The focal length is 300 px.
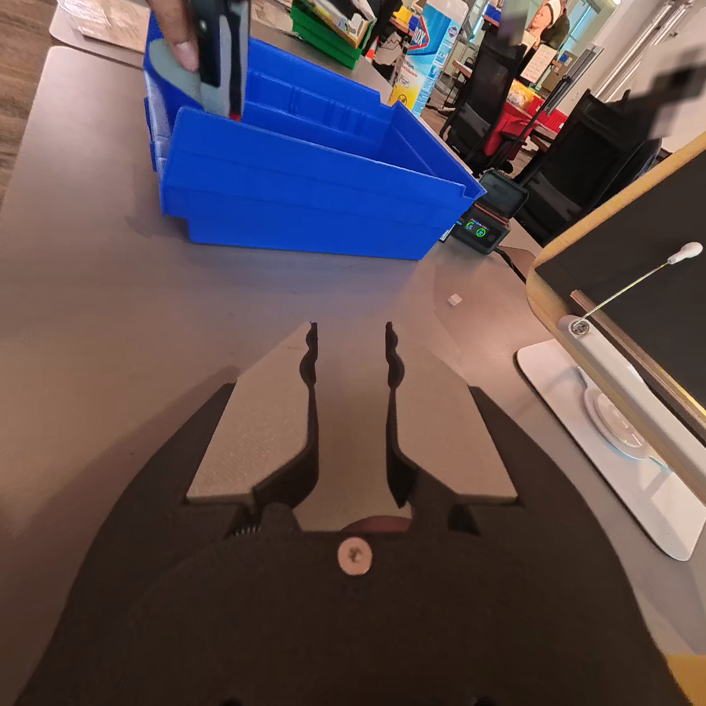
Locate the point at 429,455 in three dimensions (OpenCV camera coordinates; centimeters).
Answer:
(1.8, 2.5, 7.2)

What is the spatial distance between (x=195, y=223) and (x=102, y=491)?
0.628ft

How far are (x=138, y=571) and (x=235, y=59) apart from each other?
1.230ft

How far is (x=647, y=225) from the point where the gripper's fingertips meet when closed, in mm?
256

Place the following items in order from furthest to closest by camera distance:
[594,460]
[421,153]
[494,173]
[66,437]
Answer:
[494,173] > [421,153] > [594,460] > [66,437]

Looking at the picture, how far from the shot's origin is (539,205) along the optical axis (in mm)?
1807

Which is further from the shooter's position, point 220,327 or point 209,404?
point 220,327

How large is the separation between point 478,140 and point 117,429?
2.701 meters

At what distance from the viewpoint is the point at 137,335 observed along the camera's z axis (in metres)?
0.190

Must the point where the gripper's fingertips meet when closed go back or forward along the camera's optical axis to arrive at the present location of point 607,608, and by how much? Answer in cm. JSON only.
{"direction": "back", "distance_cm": 10.5}

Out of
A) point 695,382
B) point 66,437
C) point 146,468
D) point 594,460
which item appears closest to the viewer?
point 146,468

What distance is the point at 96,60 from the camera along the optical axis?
358 millimetres

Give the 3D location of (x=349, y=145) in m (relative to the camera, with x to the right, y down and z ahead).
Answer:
(-0.005, -0.290, 0.414)

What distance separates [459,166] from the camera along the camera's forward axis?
0.330 meters

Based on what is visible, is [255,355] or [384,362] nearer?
[255,355]

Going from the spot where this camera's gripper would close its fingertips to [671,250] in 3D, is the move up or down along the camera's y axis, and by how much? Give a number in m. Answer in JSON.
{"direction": "up", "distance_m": 0.062}

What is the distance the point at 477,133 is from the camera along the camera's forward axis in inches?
82.87

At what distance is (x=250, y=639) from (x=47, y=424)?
0.175 m

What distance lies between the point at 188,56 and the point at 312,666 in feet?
1.128

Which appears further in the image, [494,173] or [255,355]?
[494,173]

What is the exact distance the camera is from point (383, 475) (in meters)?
0.200

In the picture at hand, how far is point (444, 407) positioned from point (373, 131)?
46.0 centimetres

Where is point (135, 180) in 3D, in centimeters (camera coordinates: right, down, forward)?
(-19.8, -15.6, 26.9)

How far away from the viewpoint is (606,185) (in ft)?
4.887

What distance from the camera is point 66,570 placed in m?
0.123

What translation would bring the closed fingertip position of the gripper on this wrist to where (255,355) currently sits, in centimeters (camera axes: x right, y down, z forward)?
(-7.0, 1.6, 6.2)

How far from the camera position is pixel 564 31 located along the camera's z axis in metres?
3.609
